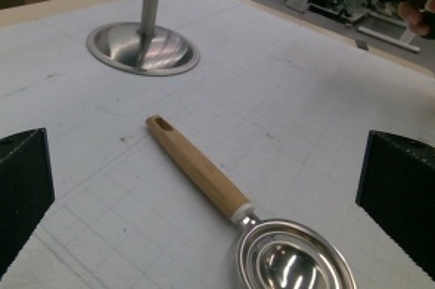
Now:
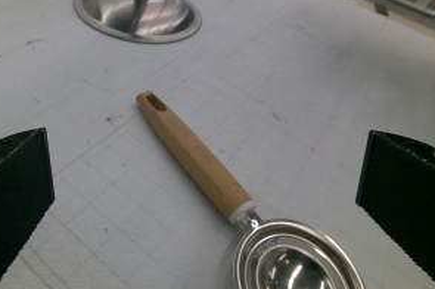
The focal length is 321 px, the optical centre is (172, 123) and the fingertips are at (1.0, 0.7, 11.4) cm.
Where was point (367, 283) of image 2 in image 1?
[356, 274]
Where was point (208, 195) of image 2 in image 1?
[212, 199]
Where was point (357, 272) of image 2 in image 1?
[346, 261]
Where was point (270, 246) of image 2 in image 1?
[268, 242]
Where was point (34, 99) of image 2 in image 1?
[57, 123]
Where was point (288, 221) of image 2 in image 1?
[283, 221]
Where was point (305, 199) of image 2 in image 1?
[298, 205]
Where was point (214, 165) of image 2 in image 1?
[216, 174]
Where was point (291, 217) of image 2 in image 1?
[286, 217]
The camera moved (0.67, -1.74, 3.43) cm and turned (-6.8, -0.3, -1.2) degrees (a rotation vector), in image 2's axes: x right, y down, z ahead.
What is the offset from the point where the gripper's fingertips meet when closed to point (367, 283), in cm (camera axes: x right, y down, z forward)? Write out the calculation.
Match in image 1: (356, 274)
Lens distortion: small
Without the rotation = (356, 274) rotated by (6.8, 0.3, 1.2) degrees = (347, 234)
Parallax in y = 234 - 283 = -49 px
Pixels from centre = 234 - 123 = 111 px
Depth = (focal length * move down - pixels from centre * move ahead) / parallax = (321 * (-1.74) - 111 * 3.43) / (-49) = (-558.54 - 380.73) / (-49) = -939.27 / (-49) = 19.2 cm
Right of the camera ≈ 11.8 cm
Down from the camera ≈ 9.7 cm
Offset = (right, down, depth) - fingertips = (11.8, 9.7, 19.2) - (1.0, 0.7, 11.4) = (10.8, 9.0, 7.8) cm
If I closed now, would that point be between the fingertips? no
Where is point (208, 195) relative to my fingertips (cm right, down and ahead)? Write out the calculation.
Match in image 1: (212, 199)
Lens distortion: small
Without the rotation = (212, 199) rotated by (6.8, 0.3, 1.2) degrees = (212, 161)
Parallax in y = 161 - 195 = -34 px
Pixels from centre = 161 - 123 = 38 px
Depth = (focal length * move down - pixels from centre * move ahead) / parallax = (321 * (-1.74) - 38 * 3.43) / (-34) = (-558.54 - 130.34) / (-34) = -688.88 / (-34) = 20.3 cm
Right of the camera = (x - centre x) * depth / focal length = (208 - 172) * 20.3 / 321 = 2.3 cm
Down from the camera = (y - centre y) * depth / focal length = (195 - 123) * 20.3 / 321 = 4.6 cm
Offset = (right, down, depth) - fingertips = (2.3, 4.6, 20.3) - (1.0, 0.7, 11.4) = (1.3, 3.9, 8.9) cm
If I closed now, would that point be between the fingertips? no
